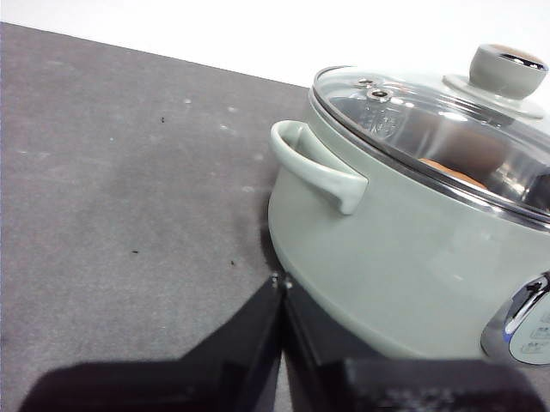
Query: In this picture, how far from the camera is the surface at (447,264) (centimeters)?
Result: About 21.0 cm
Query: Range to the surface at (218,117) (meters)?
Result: About 0.546 m
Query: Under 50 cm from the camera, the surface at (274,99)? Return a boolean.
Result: False
